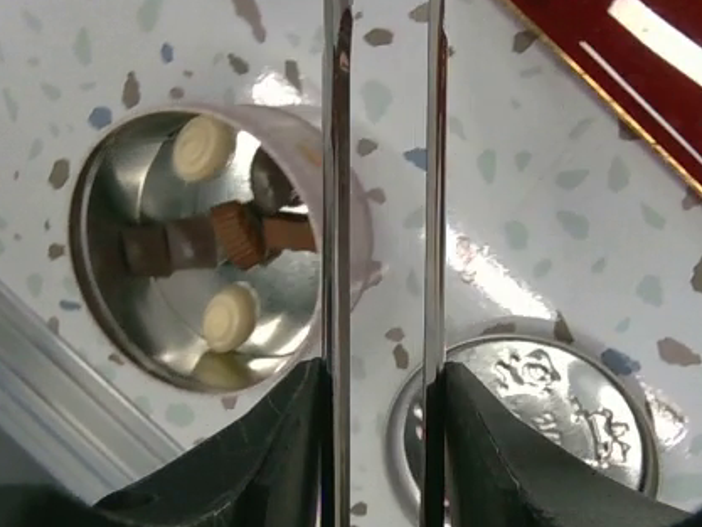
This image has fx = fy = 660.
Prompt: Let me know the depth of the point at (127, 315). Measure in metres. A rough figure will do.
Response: I'd say 0.35 metres.

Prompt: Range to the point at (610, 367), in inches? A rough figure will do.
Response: Estimated at 12 inches.

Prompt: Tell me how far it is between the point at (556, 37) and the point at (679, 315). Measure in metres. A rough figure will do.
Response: Estimated: 0.14 metres.

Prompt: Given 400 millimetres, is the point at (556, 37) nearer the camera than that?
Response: Yes

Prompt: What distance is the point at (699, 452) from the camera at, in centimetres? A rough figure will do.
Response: About 30 centimetres from the camera.

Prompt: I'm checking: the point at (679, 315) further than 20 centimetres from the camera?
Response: Yes

